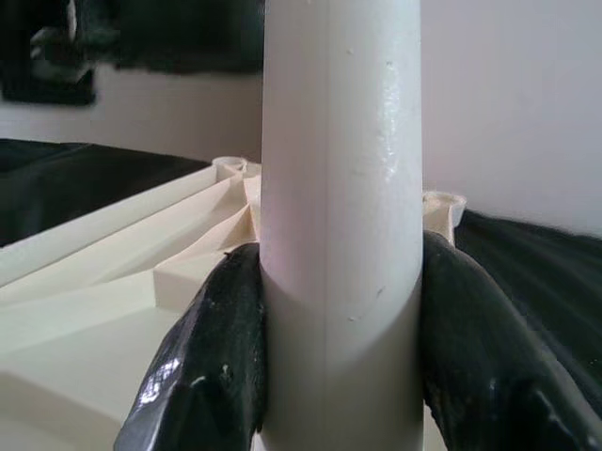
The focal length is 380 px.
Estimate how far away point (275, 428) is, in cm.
7.1
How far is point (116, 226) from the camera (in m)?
0.387
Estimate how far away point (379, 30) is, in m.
0.066
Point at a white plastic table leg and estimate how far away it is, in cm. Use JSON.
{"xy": [341, 197], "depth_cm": 6.6}
